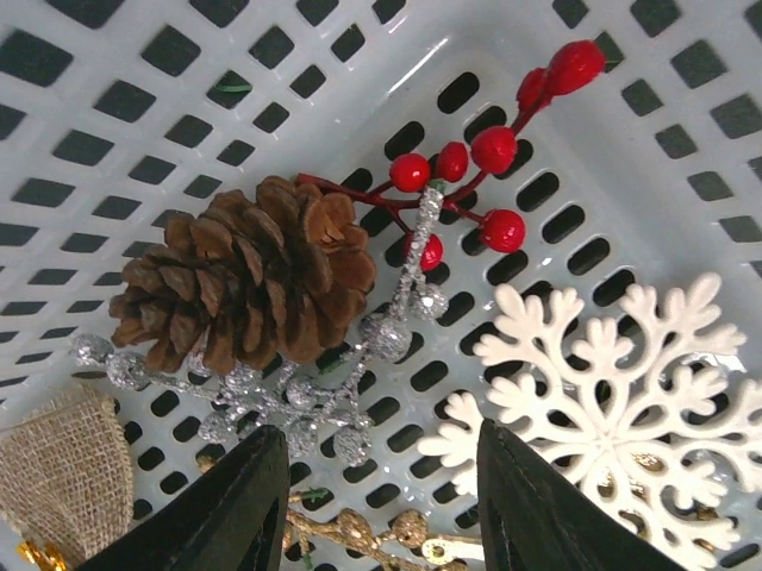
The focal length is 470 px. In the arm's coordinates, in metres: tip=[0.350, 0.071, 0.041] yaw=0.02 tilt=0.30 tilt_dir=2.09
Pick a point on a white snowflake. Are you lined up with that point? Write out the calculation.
White snowflake: pixel (628, 470)
Going straight down, the gripper lands at: (400, 401)
Error right in the image: about 0.056 m
Error up in the image: about -0.013 m
Image right, in the arm's axes = (cos(yaw), sin(yaw)) = (cos(0.02), sin(0.02)) = (1.000, 0.020)
Image up, in the arm's axes = (-sin(yaw), cos(yaw)) = (-0.020, 1.000)
Move = error right * image right + error up * image up = 0.056 * (1.000, 0.020) + (-0.013) * (-0.020, 1.000) = (0.056, -0.012) m
Goal = tip + move = (0.350, 0.071) + (0.056, -0.012) = (0.406, 0.059) m
Length of the move = sqrt(0.056^2 + (-0.012)^2) = 0.057 m
Lined up (within 0.02 m)? 0.057 >= 0.02, so no
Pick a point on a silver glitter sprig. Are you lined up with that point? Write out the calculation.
Silver glitter sprig: pixel (292, 403)
Going straight down, the gripper lands at: (400, 401)
Error right in the image: about -0.027 m
Error up in the image: about -0.001 m
Image right, in the arm's axes = (cos(yaw), sin(yaw)) = (cos(0.02), sin(0.02)) = (1.000, 0.020)
Image up, in the arm's axes = (-sin(yaw), cos(yaw)) = (-0.020, 1.000)
Move = error right * image right + error up * image up = -0.027 * (1.000, 0.020) + (-0.001) * (-0.020, 1.000) = (-0.027, -0.002) m
Goal = tip + move = (0.350, 0.071) + (-0.027, -0.002) = (0.323, 0.069) m
Length of the move = sqrt((-0.027)^2 + (-0.002)^2) = 0.027 m
Lined up (within 0.02 m)? 0.027 >= 0.02, so no
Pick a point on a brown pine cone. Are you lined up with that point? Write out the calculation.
Brown pine cone: pixel (268, 276)
Going straight down, the gripper lands at: (400, 401)
Error right in the image: about -0.019 m
Error up in the image: about 0.036 m
Image right, in the arm's axes = (cos(yaw), sin(yaw)) = (cos(0.02), sin(0.02)) = (1.000, 0.020)
Image up, in the arm's axes = (-sin(yaw), cos(yaw)) = (-0.020, 1.000)
Move = error right * image right + error up * image up = -0.019 * (1.000, 0.020) + 0.036 * (-0.020, 1.000) = (-0.020, 0.036) m
Goal = tip + move = (0.350, 0.071) + (-0.020, 0.036) = (0.330, 0.107) m
Length of the move = sqrt((-0.020)^2 + 0.036^2) = 0.041 m
Lined up (within 0.02 m)? 0.041 >= 0.02, so no
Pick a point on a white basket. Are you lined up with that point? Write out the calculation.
White basket: pixel (641, 165)
Going straight down, the gripper lands at: (400, 401)
Error right in the image: about 0.050 m
Error up in the image: about 0.057 m
Image right, in the arm's axes = (cos(yaw), sin(yaw)) = (cos(0.02), sin(0.02)) = (1.000, 0.020)
Image up, in the arm's axes = (-sin(yaw), cos(yaw)) = (-0.020, 1.000)
Move = error right * image right + error up * image up = 0.050 * (1.000, 0.020) + 0.057 * (-0.020, 1.000) = (0.049, 0.058) m
Goal = tip + move = (0.350, 0.071) + (0.049, 0.058) = (0.399, 0.129) m
Length of the move = sqrt(0.049^2 + 0.058^2) = 0.076 m
Lined up (within 0.02 m)? 0.076 >= 0.02, so no
